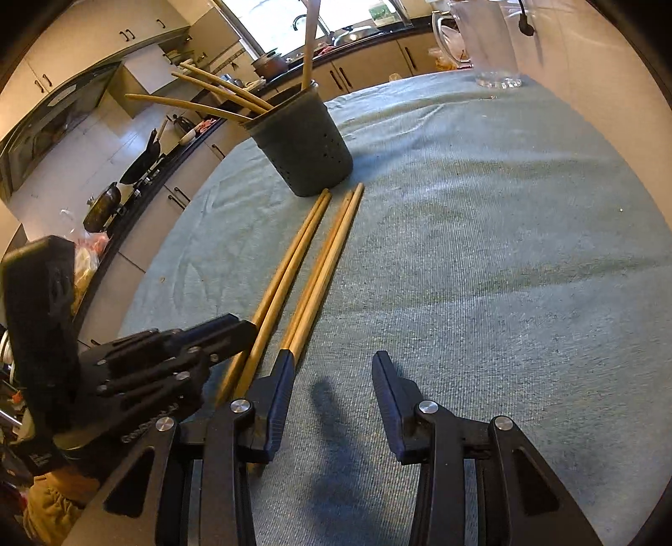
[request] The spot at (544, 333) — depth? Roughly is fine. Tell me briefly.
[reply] Around 9 centimeters.
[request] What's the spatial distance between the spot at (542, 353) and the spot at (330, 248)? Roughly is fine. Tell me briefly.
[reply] About 15 centimeters apart.
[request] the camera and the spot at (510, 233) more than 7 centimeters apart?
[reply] Yes.
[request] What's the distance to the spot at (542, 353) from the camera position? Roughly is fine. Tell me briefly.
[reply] I'd say 9 centimeters.
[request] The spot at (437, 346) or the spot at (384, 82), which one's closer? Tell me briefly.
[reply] The spot at (437, 346) is closer.
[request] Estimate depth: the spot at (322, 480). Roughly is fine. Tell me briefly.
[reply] 11 centimeters or so.
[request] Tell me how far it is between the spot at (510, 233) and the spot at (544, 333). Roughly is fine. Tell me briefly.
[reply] Just about 7 centimeters.
